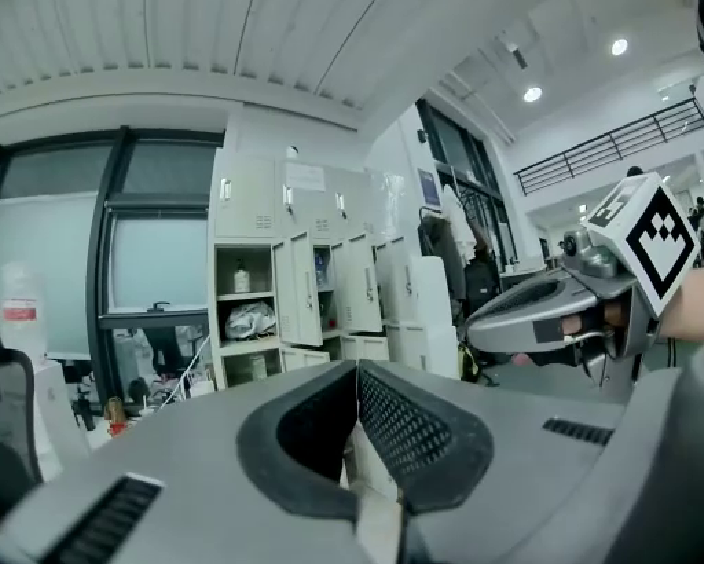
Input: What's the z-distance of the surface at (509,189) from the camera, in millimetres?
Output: 4273 mm
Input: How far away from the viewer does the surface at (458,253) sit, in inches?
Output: 64.5 in
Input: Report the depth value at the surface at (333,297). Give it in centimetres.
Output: 113.2 cm
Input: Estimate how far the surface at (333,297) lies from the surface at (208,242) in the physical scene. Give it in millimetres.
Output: 666 mm
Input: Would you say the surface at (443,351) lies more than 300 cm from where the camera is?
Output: no
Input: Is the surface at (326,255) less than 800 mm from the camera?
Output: no
